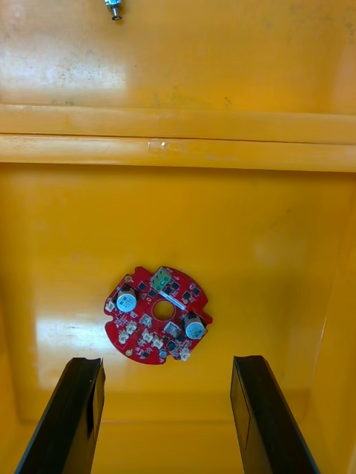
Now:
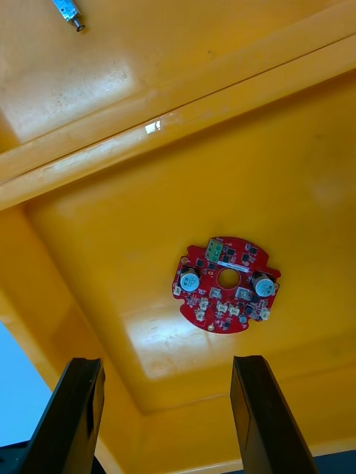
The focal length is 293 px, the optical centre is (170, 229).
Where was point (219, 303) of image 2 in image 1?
[146, 331]
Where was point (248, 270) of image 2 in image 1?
[184, 308]
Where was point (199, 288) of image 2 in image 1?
[133, 311]
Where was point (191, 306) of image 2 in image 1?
[117, 326]
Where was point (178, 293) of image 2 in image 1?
[110, 309]
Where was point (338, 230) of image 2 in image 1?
[274, 298]
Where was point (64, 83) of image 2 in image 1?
[77, 60]
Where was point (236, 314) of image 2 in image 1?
[159, 347]
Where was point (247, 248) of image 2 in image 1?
[191, 287]
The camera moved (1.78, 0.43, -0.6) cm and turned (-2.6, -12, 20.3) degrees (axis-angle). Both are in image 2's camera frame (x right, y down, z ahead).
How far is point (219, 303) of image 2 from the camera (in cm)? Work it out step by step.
Match in image 1: (146, 331)
Lens distortion: small
With the camera's turn undone = (146, 331) rotated by (2.6, 12, -20.3) degrees = (241, 309)
Disparity in x = 241 - 219 = 22 px
Pixels from centre = 241 - 170 = 71 px
Depth = (focal length * move right - pixels from centre * move ahead) / disparity = (293 * 1.78 - 71 * (-0.6)) / 22 = (521.54 - (-42.6)) / 22 = 564.14 / 22 = 25.6 cm
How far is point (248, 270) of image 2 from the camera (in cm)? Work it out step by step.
Match in image 1: (184, 308)
Lens distortion: small
With the camera's turn undone = (184, 308) rotated by (2.6, 12, -20.3) degrees = (271, 276)
Disparity in x = 271 - 248 = 23 px
Pixels from centre = 271 - 170 = 101 px
Depth = (focal length * move right - pixels from centre * move ahead) / disparity = (293 * 1.78 - 101 * (-0.6)) / 23 = (521.54 - (-60.6)) / 23 = 582.14 / 23 = 25.3 cm
